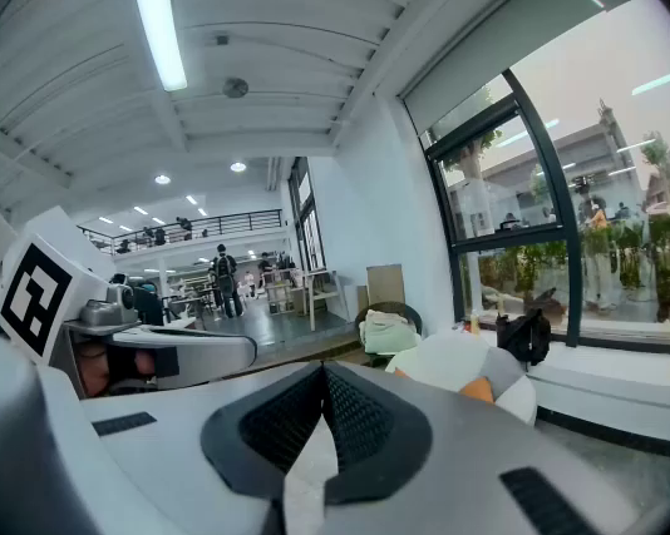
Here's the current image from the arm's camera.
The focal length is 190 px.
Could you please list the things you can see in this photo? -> I can see a gripper, a black-and-white square marker, large windows, a black bag, cushions, ceiling lights, an upper-level railing and some people.
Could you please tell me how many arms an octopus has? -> Eight arms.
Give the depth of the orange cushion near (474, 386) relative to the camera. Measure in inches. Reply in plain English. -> The scene depth at the orange cushion near (474, 386) is 31.7 inches.
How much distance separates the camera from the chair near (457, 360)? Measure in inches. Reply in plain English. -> Relative to the camera, the chair near (457, 360) sits at a depth of 39.5 inches.
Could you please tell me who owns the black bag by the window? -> Sorry, the photo can't tell me that.
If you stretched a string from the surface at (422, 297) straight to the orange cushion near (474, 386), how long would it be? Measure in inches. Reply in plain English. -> The surface at (422, 297) and the orange cushion near (474, 386) sit about 32.4 inches from each other.
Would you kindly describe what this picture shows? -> It shows a wide-angle view from a gripper inside a bright, white-walled indoor space with a high ceiling, large windows on the right and people in the background.
